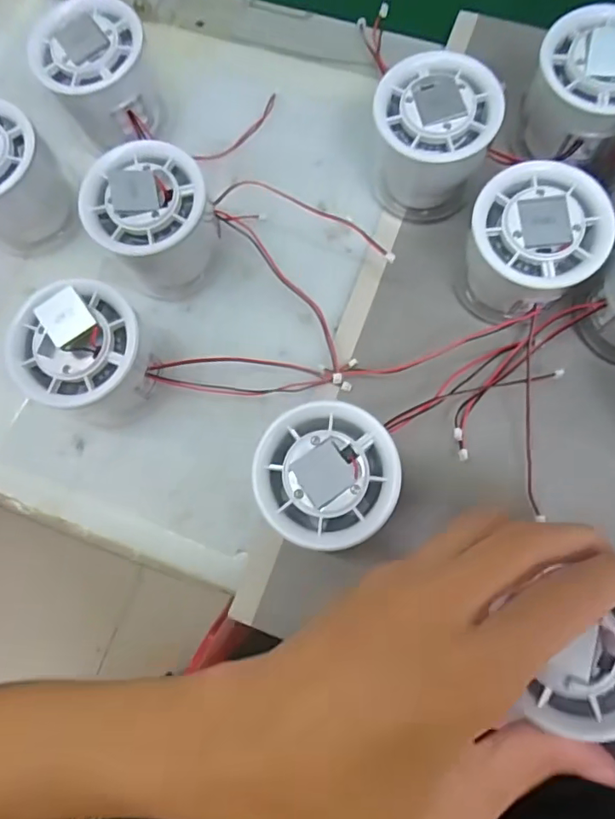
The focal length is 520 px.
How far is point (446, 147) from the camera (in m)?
0.238
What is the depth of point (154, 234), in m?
0.233
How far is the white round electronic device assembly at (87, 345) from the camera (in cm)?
24.2
